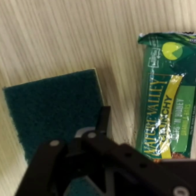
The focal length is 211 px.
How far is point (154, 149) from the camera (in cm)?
16.5
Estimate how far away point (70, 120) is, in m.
0.163
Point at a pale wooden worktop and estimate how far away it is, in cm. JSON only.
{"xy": [57, 46], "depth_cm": 16.7}
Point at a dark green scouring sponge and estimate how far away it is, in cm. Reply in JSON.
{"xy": [54, 104], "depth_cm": 16.0}
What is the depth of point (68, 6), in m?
0.161
